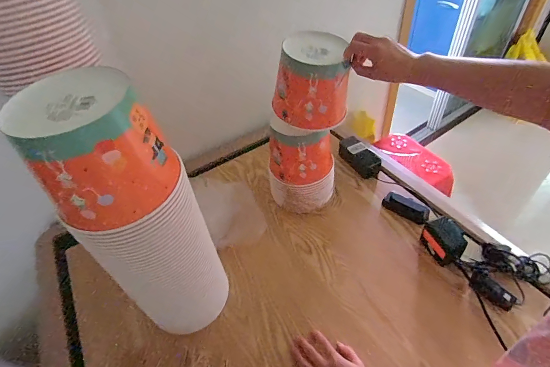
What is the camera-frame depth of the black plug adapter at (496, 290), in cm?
61.5
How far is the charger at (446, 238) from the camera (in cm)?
67.2
